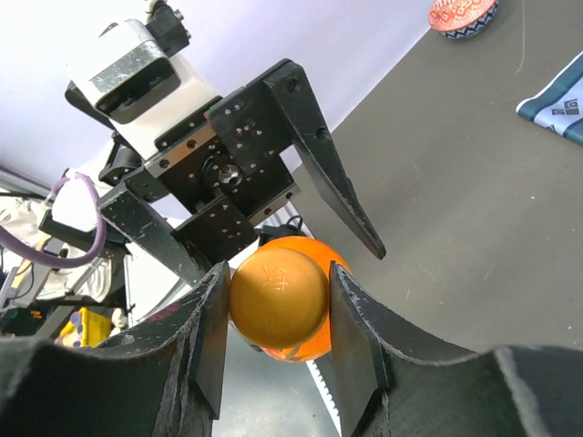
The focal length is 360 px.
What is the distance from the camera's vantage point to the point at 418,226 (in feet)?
1.84

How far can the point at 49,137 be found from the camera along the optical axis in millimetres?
631

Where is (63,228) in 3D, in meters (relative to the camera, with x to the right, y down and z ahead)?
(-0.295, 0.009, 0.458)

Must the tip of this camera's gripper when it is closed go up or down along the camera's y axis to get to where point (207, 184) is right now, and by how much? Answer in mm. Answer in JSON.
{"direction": "up", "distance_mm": 44}

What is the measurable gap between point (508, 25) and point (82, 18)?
0.70 metres

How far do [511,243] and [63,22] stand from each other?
0.72 meters

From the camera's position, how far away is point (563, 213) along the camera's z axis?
0.44 m

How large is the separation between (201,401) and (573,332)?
461mm

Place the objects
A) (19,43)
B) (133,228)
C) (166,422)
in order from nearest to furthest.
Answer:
1. (166,422)
2. (133,228)
3. (19,43)

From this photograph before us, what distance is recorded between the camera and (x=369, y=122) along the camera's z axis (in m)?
0.72

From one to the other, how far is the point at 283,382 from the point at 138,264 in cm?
67.1

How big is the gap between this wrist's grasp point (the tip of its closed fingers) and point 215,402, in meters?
0.06

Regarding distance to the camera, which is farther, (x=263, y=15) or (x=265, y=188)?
(x=263, y=15)

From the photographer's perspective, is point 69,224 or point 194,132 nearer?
point 194,132

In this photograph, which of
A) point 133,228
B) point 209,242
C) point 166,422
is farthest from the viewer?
point 209,242

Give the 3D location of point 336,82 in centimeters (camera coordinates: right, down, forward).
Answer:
(9.9, -30.4, 77.7)

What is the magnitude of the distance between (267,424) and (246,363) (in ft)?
0.38

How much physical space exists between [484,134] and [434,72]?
186mm

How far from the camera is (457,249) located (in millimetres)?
508

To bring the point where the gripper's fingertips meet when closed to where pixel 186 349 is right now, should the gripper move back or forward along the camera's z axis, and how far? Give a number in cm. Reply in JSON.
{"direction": "back", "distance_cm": 7.6}

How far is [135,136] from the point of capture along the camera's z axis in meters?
0.20

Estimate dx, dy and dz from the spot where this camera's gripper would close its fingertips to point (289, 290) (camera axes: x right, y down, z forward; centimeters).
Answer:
(0.3, 0.6, -1.5)

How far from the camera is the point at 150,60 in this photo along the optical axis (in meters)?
0.16

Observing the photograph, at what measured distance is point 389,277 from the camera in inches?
22.02

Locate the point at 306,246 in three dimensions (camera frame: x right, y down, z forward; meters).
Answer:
(0.007, 0.012, 0.172)

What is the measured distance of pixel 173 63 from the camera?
7.43 inches

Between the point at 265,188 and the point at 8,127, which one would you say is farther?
the point at 8,127
